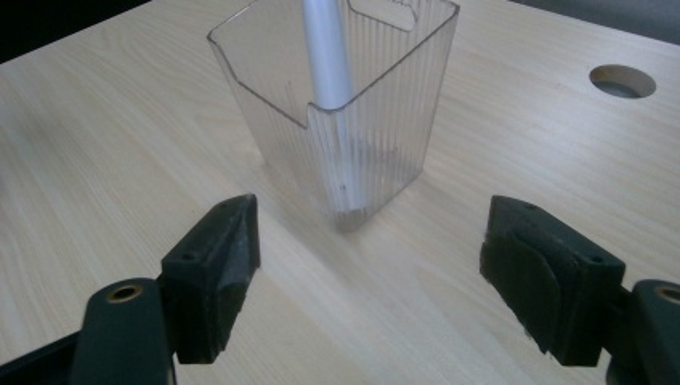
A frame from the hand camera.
### Which one is deeper in the image, the spot at pixel (451, 329) or the spot at pixel (329, 226)?
[A] the spot at pixel (451, 329)
[B] the spot at pixel (329, 226)
[B] the spot at pixel (329, 226)

### Which one is deeper in the image, the spot at pixel (140, 48) or the spot at pixel (124, 111)?
[A] the spot at pixel (140, 48)
[B] the spot at pixel (124, 111)
[A] the spot at pixel (140, 48)

### Which one is deeper in the image, the spot at pixel (355, 358) or the spot at pixel (157, 61)?
[A] the spot at pixel (355, 358)
[B] the spot at pixel (157, 61)
[B] the spot at pixel (157, 61)

### How far does the camera sit from the spot at pixel (247, 315)?
[A] 78cm
[B] 21cm
[C] 151cm
[D] 40cm
[B] 21cm

